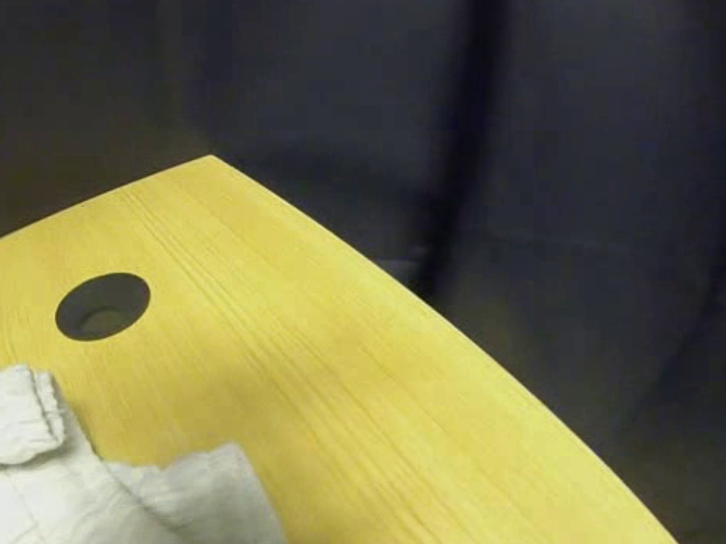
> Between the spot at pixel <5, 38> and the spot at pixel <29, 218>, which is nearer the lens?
The spot at pixel <5, 38>
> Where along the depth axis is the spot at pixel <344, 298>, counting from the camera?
Around 0.313 meters
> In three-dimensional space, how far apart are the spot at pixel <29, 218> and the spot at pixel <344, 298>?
Around 0.276 meters
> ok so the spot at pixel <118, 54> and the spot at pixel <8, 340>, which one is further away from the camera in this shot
The spot at pixel <118, 54>
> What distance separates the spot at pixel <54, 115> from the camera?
Around 0.311 meters
